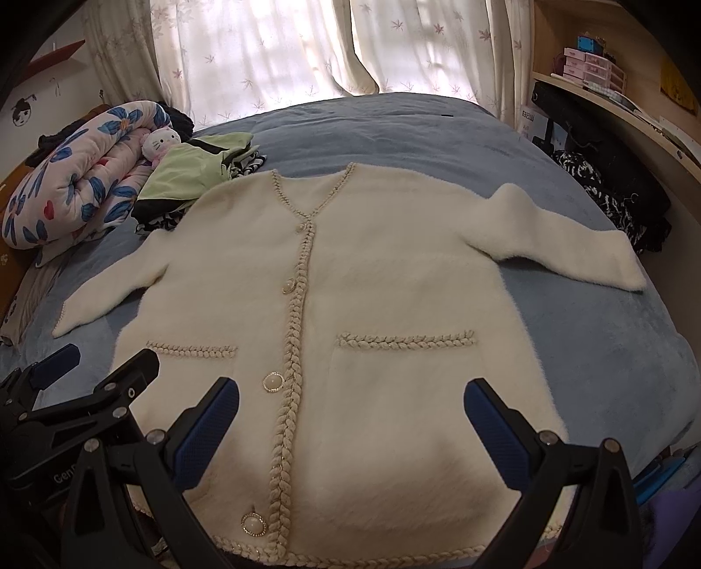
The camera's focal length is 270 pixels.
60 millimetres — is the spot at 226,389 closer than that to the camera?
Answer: nope
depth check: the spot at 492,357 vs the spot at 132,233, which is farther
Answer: the spot at 132,233
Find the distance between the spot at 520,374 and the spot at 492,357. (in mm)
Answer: approx. 35 millimetres
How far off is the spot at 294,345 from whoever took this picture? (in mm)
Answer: approx. 264 millimetres
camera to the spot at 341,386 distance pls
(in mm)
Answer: approx. 236 millimetres
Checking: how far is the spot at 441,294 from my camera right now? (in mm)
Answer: approx. 299 millimetres
